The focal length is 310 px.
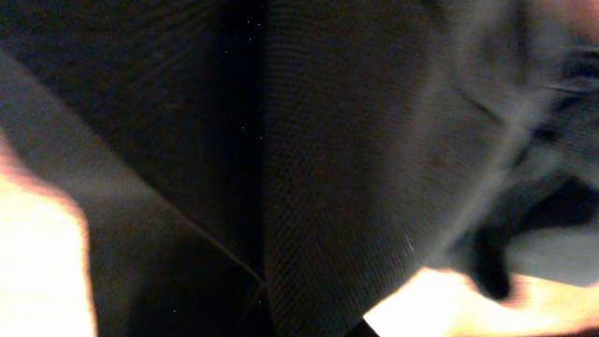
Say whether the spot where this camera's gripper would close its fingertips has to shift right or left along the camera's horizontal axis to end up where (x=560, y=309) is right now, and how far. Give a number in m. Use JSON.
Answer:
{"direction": "right", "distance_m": 0.266}

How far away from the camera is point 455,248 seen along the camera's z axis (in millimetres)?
233

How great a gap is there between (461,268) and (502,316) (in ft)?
0.392

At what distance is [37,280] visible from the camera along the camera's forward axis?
8.15 inches

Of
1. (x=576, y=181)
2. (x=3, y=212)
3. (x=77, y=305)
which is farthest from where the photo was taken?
(x=77, y=305)

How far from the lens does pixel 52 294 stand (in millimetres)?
216

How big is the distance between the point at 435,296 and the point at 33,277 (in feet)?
1.031

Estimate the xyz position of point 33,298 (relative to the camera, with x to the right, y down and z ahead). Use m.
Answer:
(-0.193, 0.093, 0.217)

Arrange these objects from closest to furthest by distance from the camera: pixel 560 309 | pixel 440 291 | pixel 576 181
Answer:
1. pixel 576 181
2. pixel 440 291
3. pixel 560 309

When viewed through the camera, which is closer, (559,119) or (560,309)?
(559,119)

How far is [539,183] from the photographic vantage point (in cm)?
20.3

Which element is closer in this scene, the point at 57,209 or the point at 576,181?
the point at 57,209

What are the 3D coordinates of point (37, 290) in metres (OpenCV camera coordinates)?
(-0.186, 0.086, 0.213)

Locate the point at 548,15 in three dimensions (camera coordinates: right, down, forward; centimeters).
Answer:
(11.8, -7.3, 14.3)

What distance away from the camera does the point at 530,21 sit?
0.144 m

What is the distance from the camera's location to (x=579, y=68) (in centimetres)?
15.8

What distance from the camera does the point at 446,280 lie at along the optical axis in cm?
26.1

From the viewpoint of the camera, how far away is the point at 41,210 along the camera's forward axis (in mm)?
175

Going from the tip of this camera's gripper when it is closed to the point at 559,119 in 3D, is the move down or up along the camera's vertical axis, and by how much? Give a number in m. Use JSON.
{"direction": "up", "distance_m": 0.063}

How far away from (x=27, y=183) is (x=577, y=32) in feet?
0.963

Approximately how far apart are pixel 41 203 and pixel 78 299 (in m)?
0.092

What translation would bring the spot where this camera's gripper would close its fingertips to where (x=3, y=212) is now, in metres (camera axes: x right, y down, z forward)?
(-0.171, -0.008, 0.079)

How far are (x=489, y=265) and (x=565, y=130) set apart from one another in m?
0.114

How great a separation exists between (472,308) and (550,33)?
0.251 m

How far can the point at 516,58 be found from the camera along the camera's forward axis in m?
0.150

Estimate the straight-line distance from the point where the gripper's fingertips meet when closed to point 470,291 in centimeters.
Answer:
24.9

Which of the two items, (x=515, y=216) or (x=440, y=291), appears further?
(x=440, y=291)
